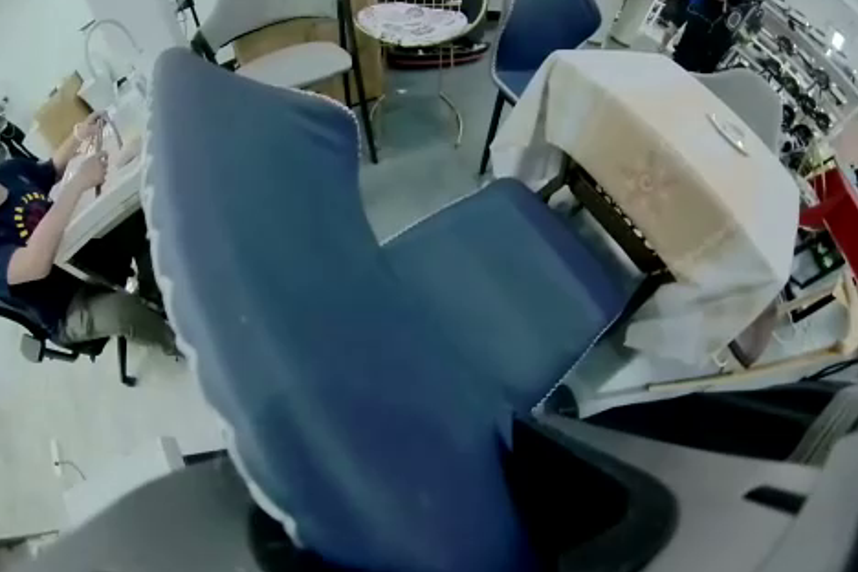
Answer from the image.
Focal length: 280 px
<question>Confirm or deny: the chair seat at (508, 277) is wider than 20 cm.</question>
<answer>Yes</answer>
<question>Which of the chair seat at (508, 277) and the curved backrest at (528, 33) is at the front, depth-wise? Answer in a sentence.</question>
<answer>The chair seat is closer to the camera.</answer>
